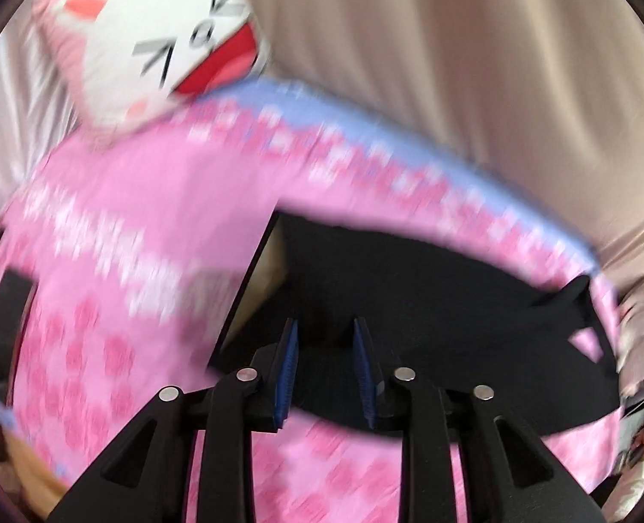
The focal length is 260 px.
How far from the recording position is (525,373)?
20.5 cm

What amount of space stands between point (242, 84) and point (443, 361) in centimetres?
56.0

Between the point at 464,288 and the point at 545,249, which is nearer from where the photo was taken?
the point at 464,288

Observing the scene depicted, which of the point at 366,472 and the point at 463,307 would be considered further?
the point at 463,307

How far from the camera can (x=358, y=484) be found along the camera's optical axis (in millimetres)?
166

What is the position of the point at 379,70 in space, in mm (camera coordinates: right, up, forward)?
(92, 309, 340)

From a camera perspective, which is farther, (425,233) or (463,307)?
(425,233)

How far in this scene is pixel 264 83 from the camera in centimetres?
43.6

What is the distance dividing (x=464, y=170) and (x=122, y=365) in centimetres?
61.0

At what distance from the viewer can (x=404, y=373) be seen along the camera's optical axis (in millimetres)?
75

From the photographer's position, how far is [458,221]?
0.371 m

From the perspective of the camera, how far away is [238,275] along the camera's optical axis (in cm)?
24.1

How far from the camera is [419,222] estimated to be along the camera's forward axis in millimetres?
344

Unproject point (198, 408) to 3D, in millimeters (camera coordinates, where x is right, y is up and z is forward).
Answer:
(-38, -45, 65)

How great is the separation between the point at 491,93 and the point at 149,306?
524mm

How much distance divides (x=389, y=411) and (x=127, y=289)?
24.4 cm

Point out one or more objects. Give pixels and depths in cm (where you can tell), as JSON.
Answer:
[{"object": "white cat-face cushion", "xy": [163, 51]}, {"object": "pink patterned blanket", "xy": [125, 244], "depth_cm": 21.9}]

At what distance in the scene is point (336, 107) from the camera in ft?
1.469
